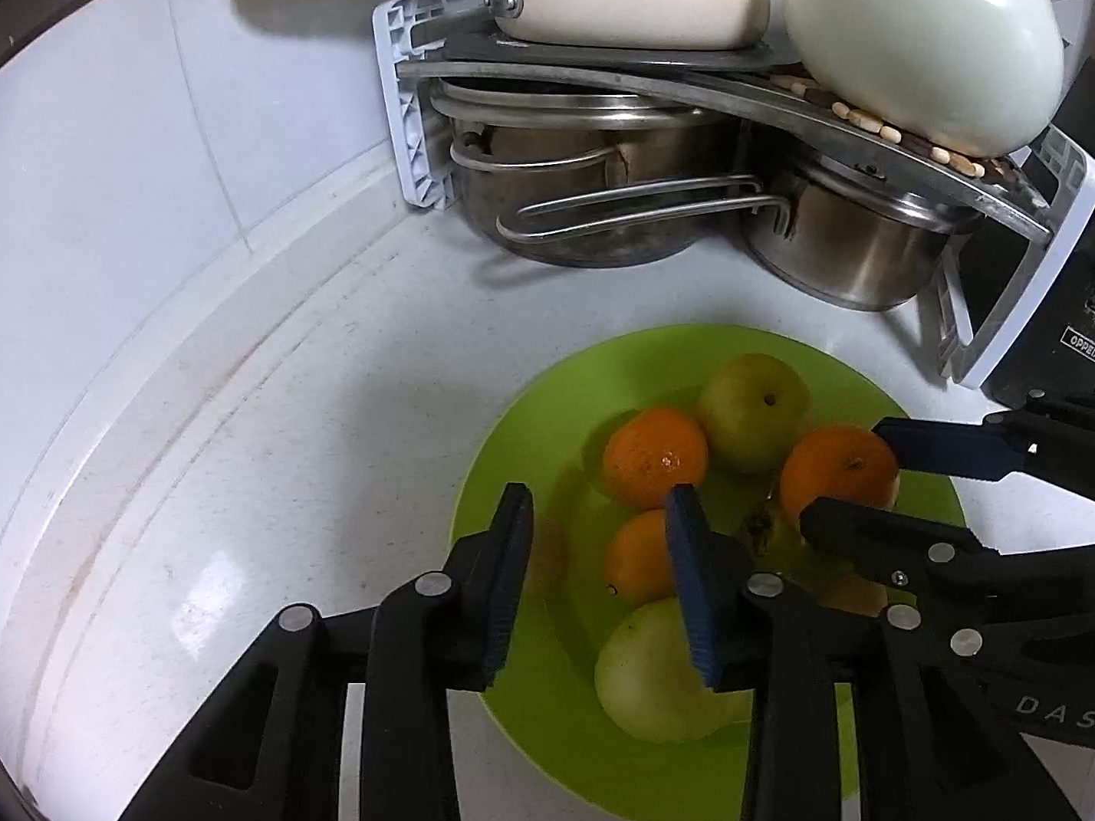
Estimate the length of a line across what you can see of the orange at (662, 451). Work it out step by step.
Physical span ≈ 4.0 cm
Edges: (608, 485), (700, 428)
Span in pixels = √((700 - 608)² + (485 - 428)²) = 108 px
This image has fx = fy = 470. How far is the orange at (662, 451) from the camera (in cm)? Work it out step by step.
Distance from the camera = focal length × physical span / span in pixels = 470 × 4.0 / 108 = 17.4 cm
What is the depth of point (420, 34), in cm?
22.8
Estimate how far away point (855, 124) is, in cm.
16.6
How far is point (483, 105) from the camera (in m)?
0.205
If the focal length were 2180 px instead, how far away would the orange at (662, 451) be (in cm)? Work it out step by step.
Distance from the camera = focal length × physical span / span in pixels = 2180 × 4.0 / 108 = 80.7 cm
